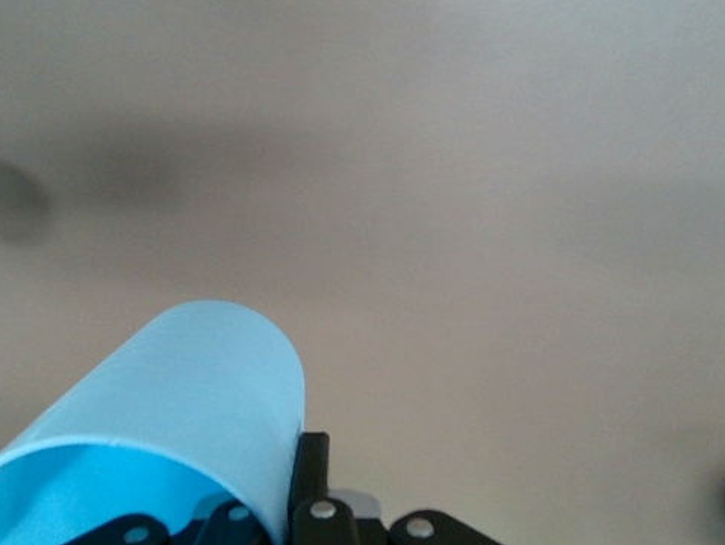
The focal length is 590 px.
From the camera's point of view, is the surface at (188, 379) or the surface at (539, 388) farther away?
A: the surface at (539, 388)
B: the surface at (188, 379)
Answer:
A: the surface at (539, 388)
I want to know how far the table @ (74, 289) is from the camera.
A: 51.4 cm
B: 23.5 cm
Answer:
A: 51.4 cm
camera to the surface at (306, 238) distance pls
A: 47.1 cm
B: 85.4 cm
Answer:
A: 47.1 cm
How much distance separates the camera from the surface at (255, 87)?
A: 41.1 cm
B: 21.2 cm
Answer:
A: 41.1 cm
